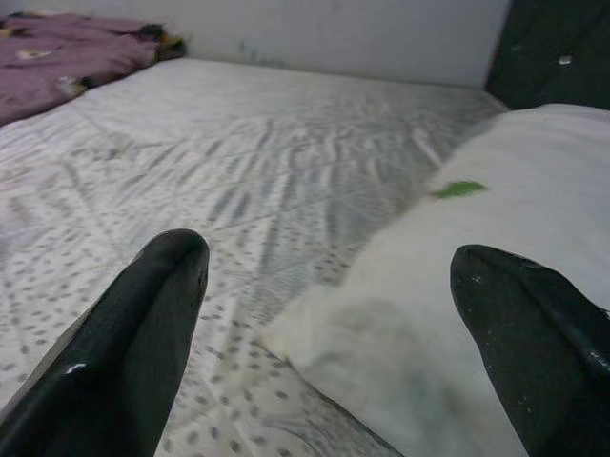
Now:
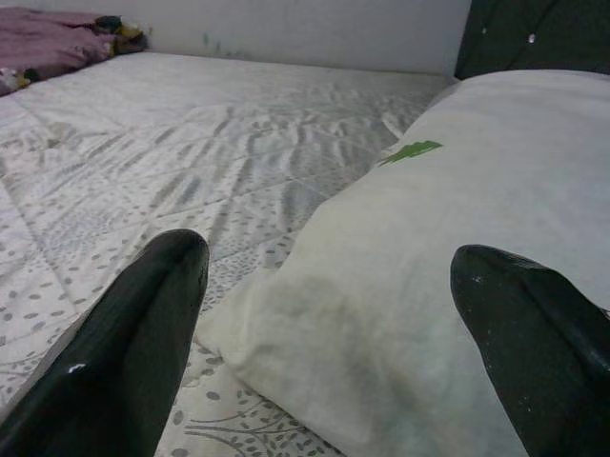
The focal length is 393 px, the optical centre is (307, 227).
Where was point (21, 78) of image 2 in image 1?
[79, 86]
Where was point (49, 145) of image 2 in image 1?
[111, 155]
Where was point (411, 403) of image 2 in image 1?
[458, 411]
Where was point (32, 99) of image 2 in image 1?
[90, 107]
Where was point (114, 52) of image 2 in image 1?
[157, 59]
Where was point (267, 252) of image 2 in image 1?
[316, 268]
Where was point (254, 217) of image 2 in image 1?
[302, 233]
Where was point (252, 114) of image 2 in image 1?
[290, 127]
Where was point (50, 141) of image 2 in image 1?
[112, 151]
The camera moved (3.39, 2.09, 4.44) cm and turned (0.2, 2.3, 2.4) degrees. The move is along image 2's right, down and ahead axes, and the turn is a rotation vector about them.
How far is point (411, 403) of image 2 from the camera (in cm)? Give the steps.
Match in image 1: (458, 411)
Lens distortion: small
Without the rotation = (458, 411) rotated by (-0.2, -2.3, -2.4) degrees = (448, 404)
Shift in x = 448 - 411 = 37 px
Pixels from centre = 448 - 307 = 141 px
Depth = (focal length · move right - pixels from centre · move ahead) / shift = (393 · 3.39 - 141 · 4.44) / 37 = (1332.27 - 626.04) / 37 = 706.23 / 37 = 19.1 cm
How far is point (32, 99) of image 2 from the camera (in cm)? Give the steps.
Match in image 1: (90, 107)
Lens distortion: small
Without the rotation = (90, 107) rotated by (-0.2, -2.3, -2.4) degrees = (64, 115)
Shift in x = 64 - 32 = 32 px
Pixels from centre = 64 - 307 = -243 px
Depth = (focal length · move right - pixels from centre · move ahead) / shift = (393 · 3.39 - (-243) · 4.44) / 32 = (1332.27 - (-1078.92)) / 32 = 2411.19 / 32 = 75.3 cm
